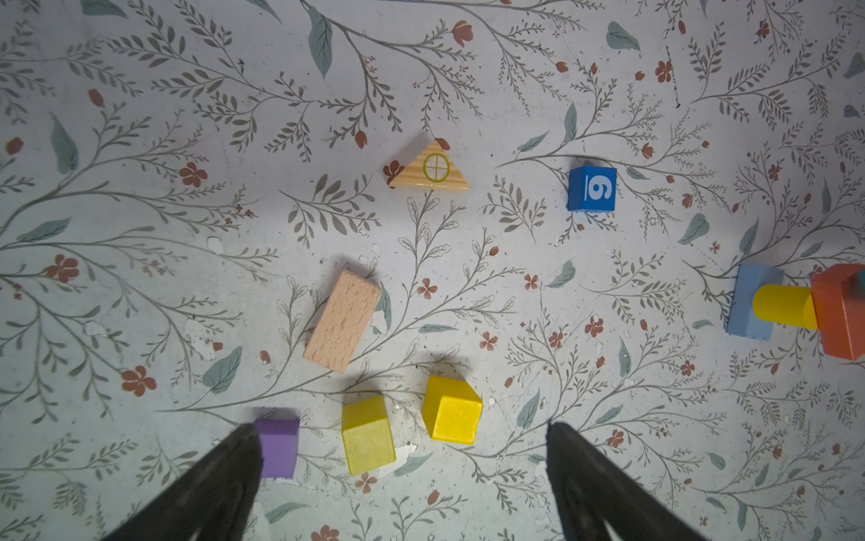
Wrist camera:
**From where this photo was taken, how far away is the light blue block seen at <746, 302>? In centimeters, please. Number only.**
26.6

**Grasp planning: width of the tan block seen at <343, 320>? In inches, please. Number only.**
1.2

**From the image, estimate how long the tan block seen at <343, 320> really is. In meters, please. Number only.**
0.061

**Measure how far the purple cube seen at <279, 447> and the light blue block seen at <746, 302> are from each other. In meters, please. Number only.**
0.393

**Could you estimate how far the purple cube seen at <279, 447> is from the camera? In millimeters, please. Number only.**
197

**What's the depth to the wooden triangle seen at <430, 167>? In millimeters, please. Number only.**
204

